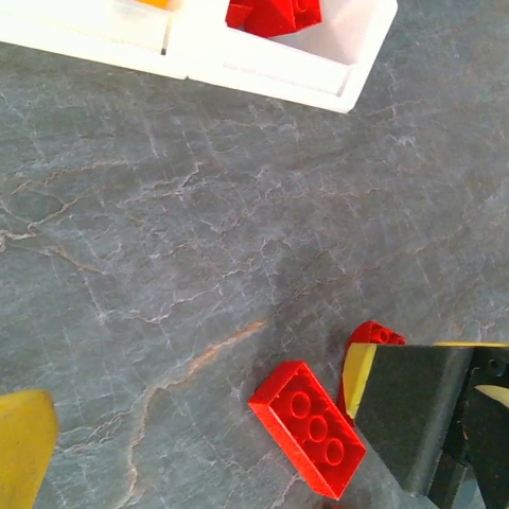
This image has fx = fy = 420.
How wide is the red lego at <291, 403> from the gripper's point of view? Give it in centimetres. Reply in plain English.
About 3.5 cm.
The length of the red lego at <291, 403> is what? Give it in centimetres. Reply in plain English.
It's about 6.7 cm long.
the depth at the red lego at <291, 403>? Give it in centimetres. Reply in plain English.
20.7 cm.
